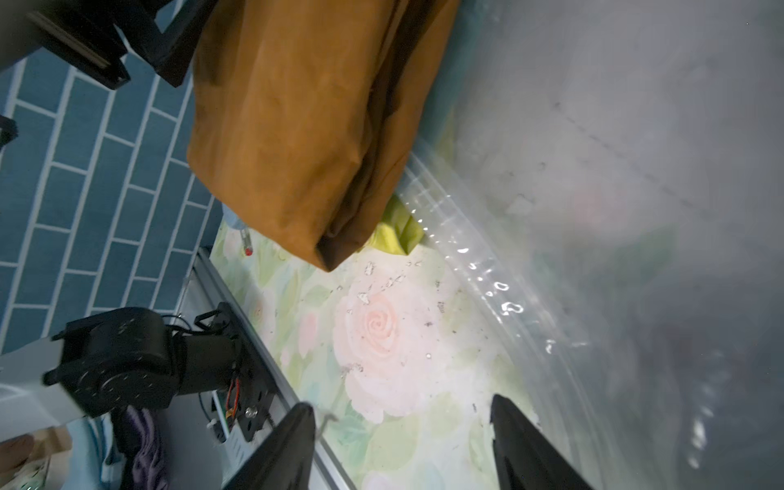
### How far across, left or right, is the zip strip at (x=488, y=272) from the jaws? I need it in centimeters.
right by 5.9 centimeters

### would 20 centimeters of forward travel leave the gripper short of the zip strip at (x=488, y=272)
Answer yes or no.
no

